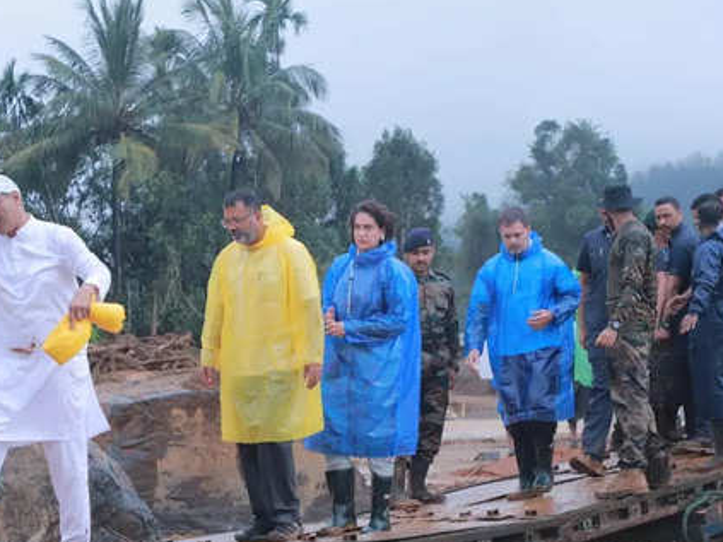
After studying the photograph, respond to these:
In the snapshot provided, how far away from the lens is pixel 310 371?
6.70m

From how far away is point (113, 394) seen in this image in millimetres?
13828

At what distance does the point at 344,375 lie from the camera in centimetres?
737

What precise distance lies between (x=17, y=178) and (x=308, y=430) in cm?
3071

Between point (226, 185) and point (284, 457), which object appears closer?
point (284, 457)

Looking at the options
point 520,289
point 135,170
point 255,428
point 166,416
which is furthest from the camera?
point 135,170

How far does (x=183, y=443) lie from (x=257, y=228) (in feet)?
21.7

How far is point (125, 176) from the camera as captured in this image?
112ft

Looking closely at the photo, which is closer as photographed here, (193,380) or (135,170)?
(193,380)

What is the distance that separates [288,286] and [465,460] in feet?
45.6

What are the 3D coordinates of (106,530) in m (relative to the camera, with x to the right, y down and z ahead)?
(-2.04, 2.08, 10.91)

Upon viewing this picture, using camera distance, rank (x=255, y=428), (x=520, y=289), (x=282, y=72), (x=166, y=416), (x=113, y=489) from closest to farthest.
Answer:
1. (x=255, y=428)
2. (x=520, y=289)
3. (x=113, y=489)
4. (x=166, y=416)
5. (x=282, y=72)

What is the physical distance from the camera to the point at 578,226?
168ft

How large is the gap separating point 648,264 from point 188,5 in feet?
110

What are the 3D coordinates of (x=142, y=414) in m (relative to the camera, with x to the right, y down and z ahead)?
(-2.11, 1.39, 13.18)

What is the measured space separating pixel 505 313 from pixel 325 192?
3295cm

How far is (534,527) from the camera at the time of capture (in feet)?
24.3

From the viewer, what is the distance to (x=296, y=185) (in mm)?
39755

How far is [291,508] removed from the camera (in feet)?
23.2

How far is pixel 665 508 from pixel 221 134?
28.6 meters

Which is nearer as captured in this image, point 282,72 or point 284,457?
point 284,457

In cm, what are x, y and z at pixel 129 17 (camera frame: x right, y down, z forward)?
(-607, -660, 3592)
